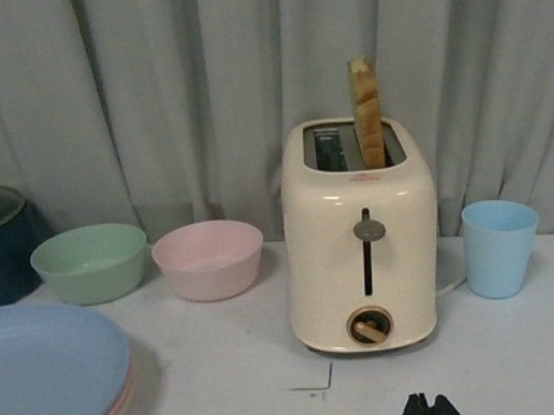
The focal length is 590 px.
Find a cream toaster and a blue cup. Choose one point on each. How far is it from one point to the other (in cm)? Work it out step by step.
Cream toaster: pixel (360, 224), depth ~ 44.9 cm
Blue cup: pixel (500, 259), depth ~ 58.9 cm
Difference across the image ~ 14.3 cm
Depth difference = 58.9 - 44.9 = 14.0 cm
Total distance = sqrt(difference across the image**2 + depth difference**2) = sqrt(14.3**2 + 14.0**2) = 20.0 cm
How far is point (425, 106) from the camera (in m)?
0.608
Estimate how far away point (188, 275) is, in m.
0.600
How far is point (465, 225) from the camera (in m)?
0.598
